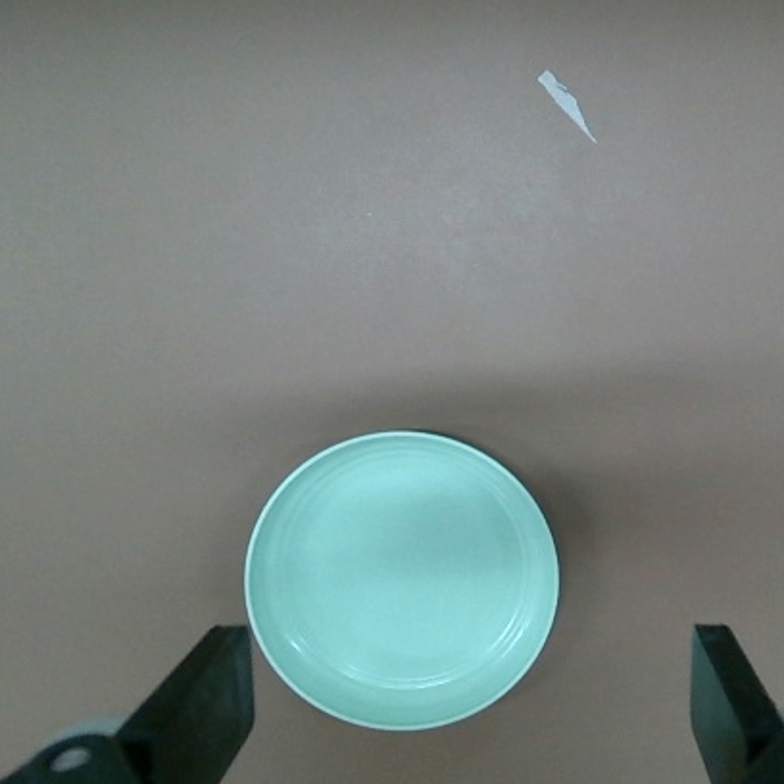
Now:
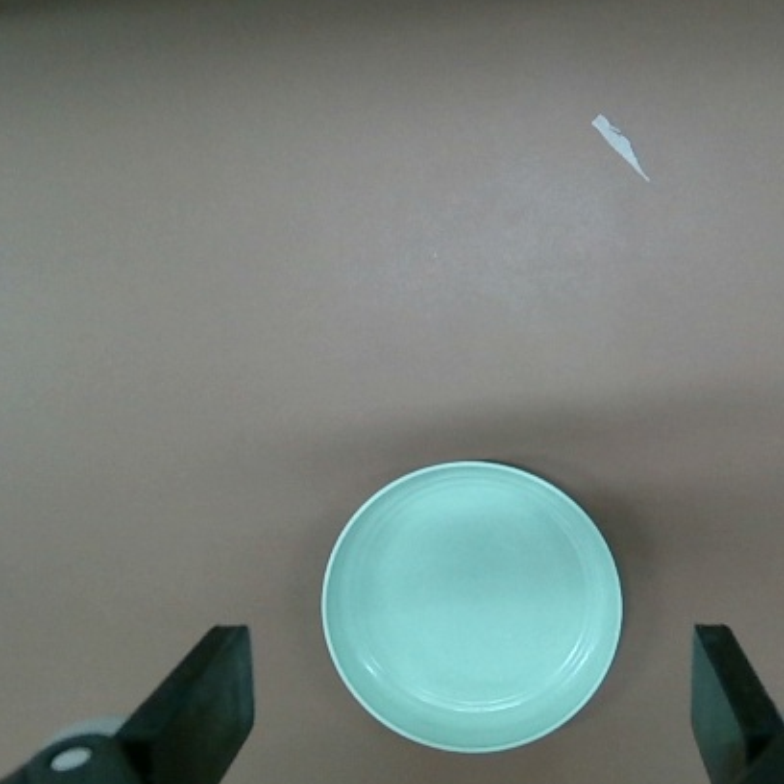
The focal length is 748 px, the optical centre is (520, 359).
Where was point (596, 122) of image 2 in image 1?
[542, 78]
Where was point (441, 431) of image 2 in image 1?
[373, 399]
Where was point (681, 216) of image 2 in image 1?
[628, 180]
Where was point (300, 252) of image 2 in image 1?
[224, 206]
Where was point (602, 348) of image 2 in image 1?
[543, 316]
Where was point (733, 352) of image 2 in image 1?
[677, 323]
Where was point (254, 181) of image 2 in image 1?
[174, 128]
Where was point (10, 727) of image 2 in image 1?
out of view
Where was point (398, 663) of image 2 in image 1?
[326, 640]
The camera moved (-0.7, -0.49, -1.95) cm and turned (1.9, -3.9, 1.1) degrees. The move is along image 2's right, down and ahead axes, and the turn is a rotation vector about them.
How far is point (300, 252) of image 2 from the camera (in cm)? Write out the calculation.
Match in image 1: (224, 206)
Lens distortion: small
With the camera's turn undone = (224, 206) rotated by (-1.9, 3.9, -1.1) degrees = (280, 240)
Parallax in x = 280 − 300 = -20 px
Pixels from centre = 280 − 520 = -240 px
Depth = (focal length × move right − pixels from centre × move ahead) / parallax = (748 × (-0.7) − (-240) × (-1.95)) / (-20) = (-523.6 − 468) / (-20) = -991.6 / (-20) = 49.6 cm
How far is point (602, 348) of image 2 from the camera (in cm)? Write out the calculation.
Match in image 1: (543, 316)
Lens distortion: small
With the camera's turn undone = (543, 316) rotated by (-1.9, 3.9, -1.1) degrees = (593, 340)
Parallax in x = 593 − 602 = -9 px, too small to triangulate
Estimated depth ≈ 50.3 cm
